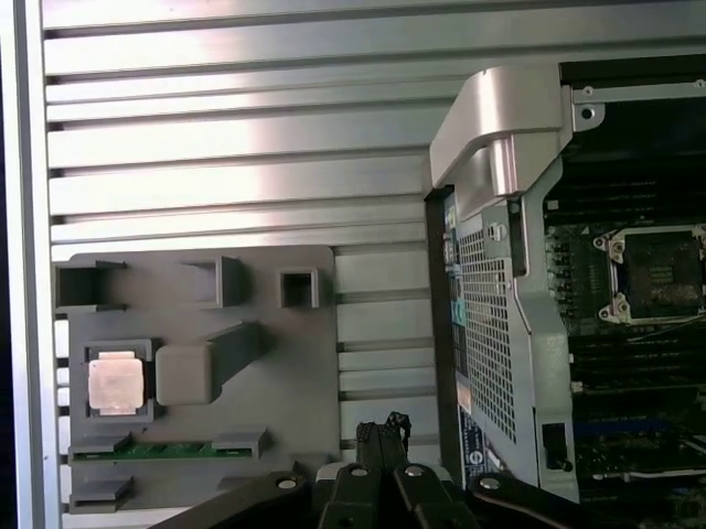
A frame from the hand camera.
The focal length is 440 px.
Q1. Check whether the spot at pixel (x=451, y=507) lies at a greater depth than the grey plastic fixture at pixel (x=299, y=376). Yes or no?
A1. no

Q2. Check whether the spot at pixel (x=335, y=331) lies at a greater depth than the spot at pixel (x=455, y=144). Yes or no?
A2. yes

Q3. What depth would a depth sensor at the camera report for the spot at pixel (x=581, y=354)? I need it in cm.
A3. It's 33.4 cm away.

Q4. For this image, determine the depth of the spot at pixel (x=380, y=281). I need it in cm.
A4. Roughly 36.0 cm from the viewpoint.

